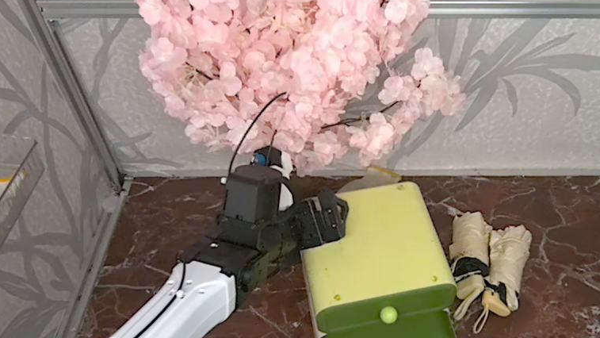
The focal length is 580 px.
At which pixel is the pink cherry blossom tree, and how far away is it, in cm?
(296, 29), 71.3 cm
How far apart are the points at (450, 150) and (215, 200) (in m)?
0.500
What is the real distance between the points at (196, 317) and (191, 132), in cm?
29.1
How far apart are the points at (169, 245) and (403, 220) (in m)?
0.505
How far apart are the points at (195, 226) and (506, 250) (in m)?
0.599
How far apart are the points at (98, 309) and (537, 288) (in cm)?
78.4
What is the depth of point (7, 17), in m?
0.915
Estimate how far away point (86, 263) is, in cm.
114.7
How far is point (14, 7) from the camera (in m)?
0.929
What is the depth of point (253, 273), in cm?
64.2
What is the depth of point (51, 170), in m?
1.048
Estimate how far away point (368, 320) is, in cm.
80.4
